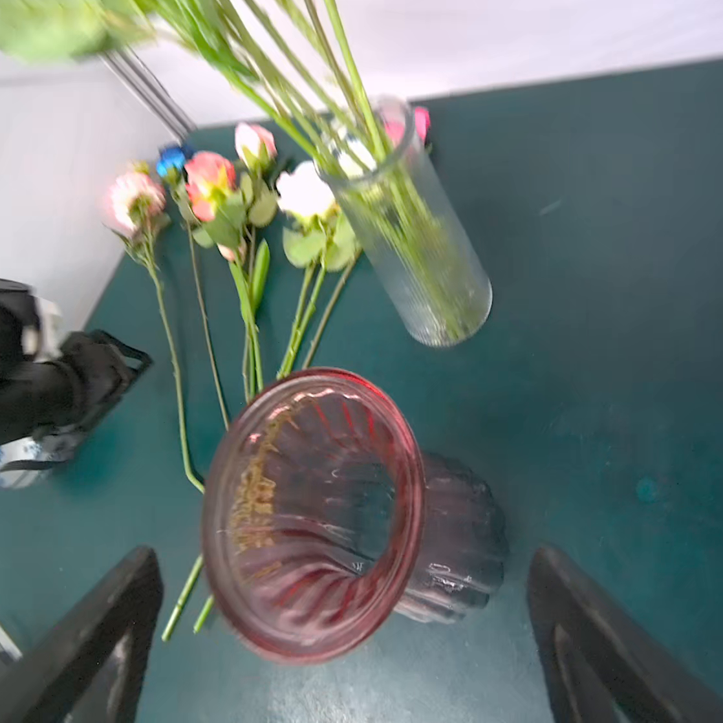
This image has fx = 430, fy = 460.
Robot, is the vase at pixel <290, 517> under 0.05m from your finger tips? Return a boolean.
false
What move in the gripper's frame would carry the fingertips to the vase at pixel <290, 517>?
0.022m left, then 0.075m down, then 0.080m forward
